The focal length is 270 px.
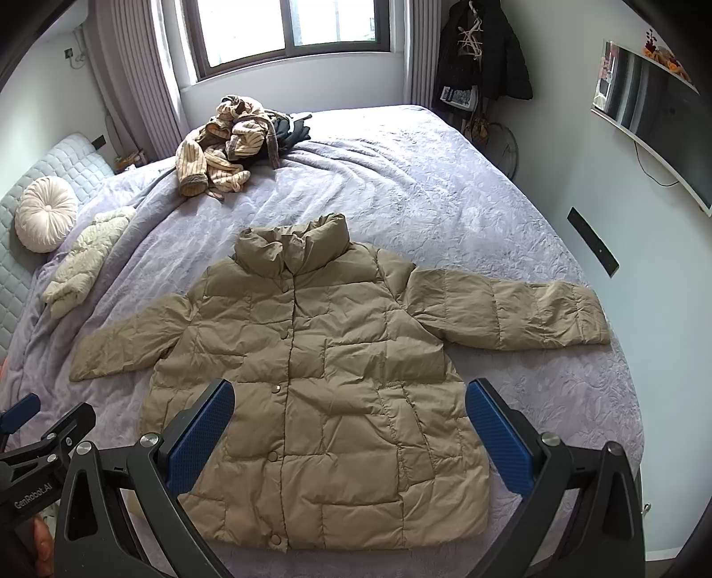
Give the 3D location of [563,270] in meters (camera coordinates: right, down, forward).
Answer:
(0.497, -0.078, 0.489)

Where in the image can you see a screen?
(659, 111)

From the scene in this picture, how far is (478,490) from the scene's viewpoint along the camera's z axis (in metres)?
0.272

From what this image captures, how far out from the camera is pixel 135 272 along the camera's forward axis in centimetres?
64.0

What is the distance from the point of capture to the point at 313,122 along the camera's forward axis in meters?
1.119

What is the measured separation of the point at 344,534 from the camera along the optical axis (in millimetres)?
256

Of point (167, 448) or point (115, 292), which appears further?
point (115, 292)

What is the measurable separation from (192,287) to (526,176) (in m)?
1.919

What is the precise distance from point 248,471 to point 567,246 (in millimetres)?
1732

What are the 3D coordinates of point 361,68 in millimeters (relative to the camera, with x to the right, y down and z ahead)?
(90, -1557, 1325)

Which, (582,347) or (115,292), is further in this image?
(115,292)

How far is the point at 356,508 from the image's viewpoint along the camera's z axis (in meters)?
0.276

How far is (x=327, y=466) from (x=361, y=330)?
0.725ft

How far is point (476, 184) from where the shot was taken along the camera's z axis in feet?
2.345

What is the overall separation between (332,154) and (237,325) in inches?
27.72

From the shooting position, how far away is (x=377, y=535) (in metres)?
0.254

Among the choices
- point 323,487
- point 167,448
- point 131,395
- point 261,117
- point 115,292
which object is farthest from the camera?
point 261,117

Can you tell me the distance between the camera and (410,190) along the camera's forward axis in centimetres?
72.4
